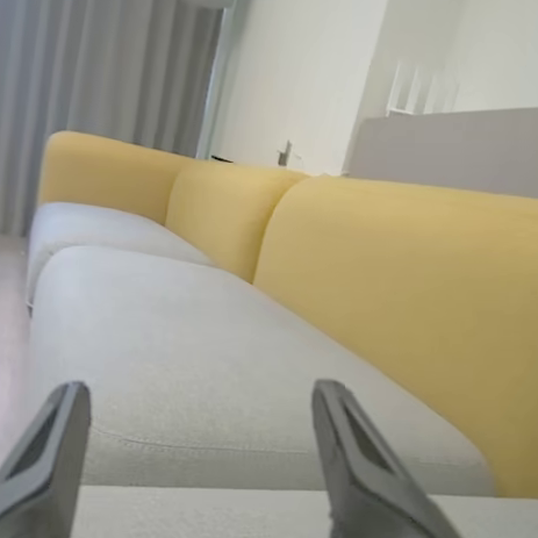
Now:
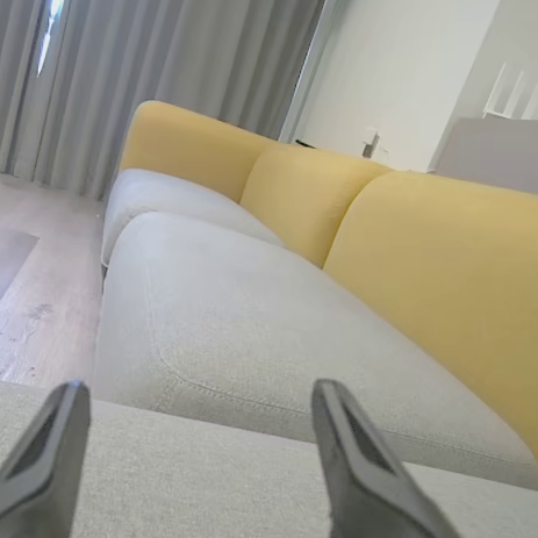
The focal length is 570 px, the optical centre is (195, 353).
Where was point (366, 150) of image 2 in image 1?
[281, 159]
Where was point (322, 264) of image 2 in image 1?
[252, 279]
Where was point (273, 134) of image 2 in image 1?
[189, 152]
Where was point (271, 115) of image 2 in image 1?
[185, 134]
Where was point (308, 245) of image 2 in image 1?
[236, 262]
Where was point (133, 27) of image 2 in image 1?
[34, 60]
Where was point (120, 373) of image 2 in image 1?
hidden
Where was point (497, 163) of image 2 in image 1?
[406, 159]
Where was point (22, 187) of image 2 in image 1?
out of view
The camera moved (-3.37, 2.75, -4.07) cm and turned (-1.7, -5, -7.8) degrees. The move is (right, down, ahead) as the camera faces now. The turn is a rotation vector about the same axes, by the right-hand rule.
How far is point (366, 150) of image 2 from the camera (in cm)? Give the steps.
Match in image 1: (281, 159)
Lens distortion: small
Corrected for the turn = (281, 159) rotated by (1.7, 5, 7.8) degrees = (361, 153)
Parallax in x = 361 - 366 = -5 px, too small to triangulate
Estimated depth ~ 233.6 cm
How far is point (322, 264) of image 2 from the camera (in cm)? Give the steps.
Match in image 1: (252, 279)
Lens distortion: small
Corrected for the turn = (252, 279) rotated by (1.7, 5, 7.8) degrees = (314, 273)
Parallax in y = 273 - 264 = 9 px, too small to triangulate
Estimated depth ~ 175.8 cm
